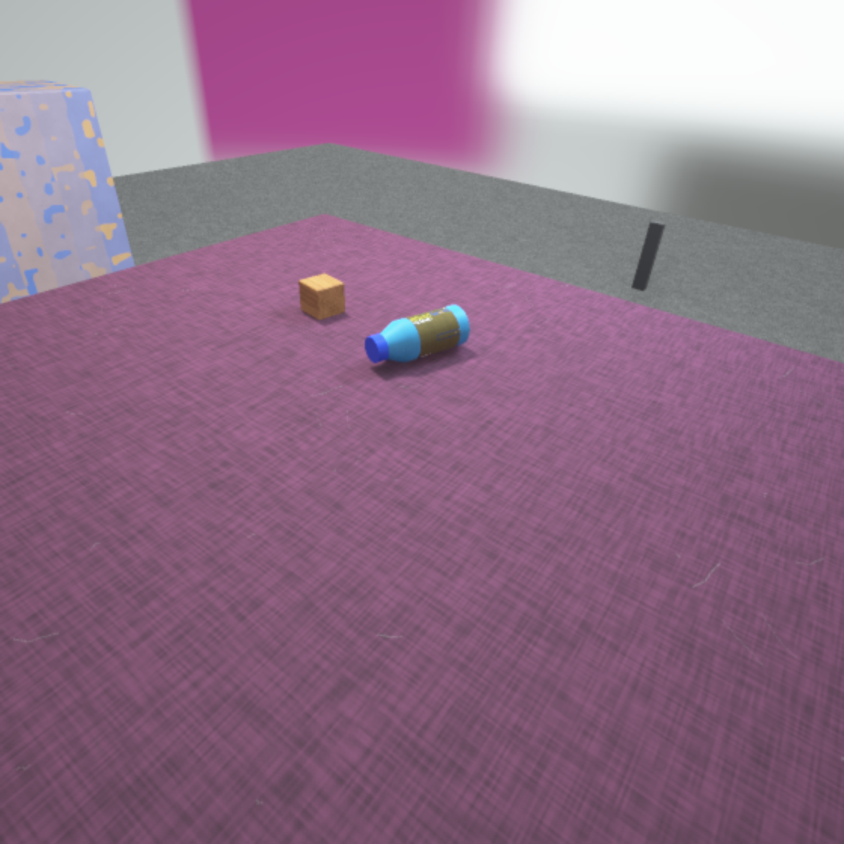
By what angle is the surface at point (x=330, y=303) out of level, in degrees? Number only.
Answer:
90
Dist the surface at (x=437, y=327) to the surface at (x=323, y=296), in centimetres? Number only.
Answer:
16.9
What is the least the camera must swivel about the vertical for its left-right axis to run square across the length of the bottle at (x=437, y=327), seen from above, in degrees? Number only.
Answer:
51
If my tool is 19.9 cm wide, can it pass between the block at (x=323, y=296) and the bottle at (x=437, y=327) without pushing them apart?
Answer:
no
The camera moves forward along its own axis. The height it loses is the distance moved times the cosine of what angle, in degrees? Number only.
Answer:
54
